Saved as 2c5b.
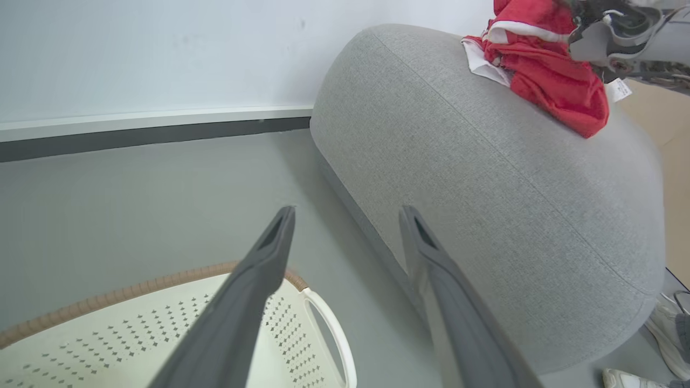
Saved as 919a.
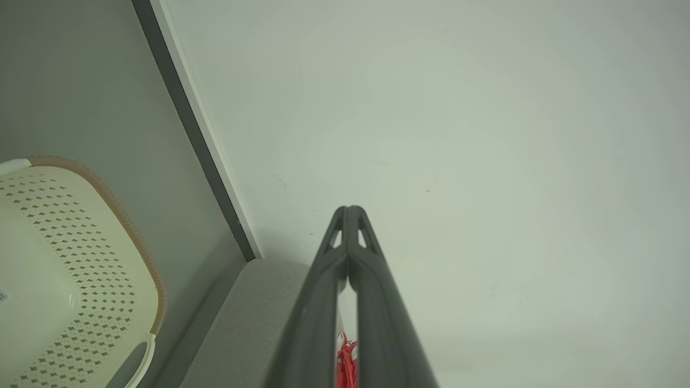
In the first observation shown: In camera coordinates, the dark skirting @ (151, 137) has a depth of 47.1 cm.
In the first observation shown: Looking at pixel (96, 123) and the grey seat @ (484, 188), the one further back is pixel (96, 123).
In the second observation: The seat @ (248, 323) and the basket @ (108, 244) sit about 34.2 cm from each other.
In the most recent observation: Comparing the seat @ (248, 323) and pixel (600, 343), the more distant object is pixel (600, 343).
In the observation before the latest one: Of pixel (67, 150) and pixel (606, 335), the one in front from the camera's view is pixel (606, 335).
